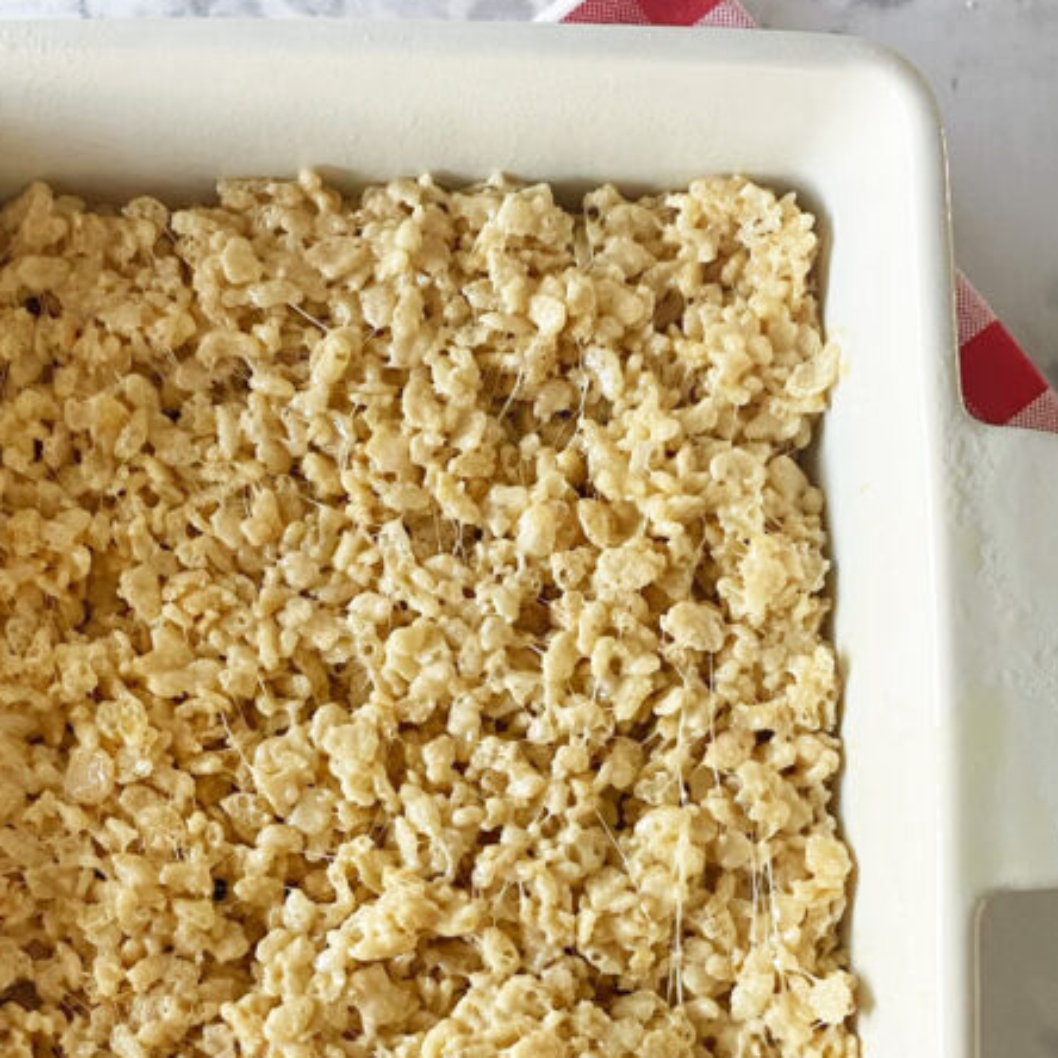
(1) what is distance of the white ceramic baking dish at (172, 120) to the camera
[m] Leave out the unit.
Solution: 0.670
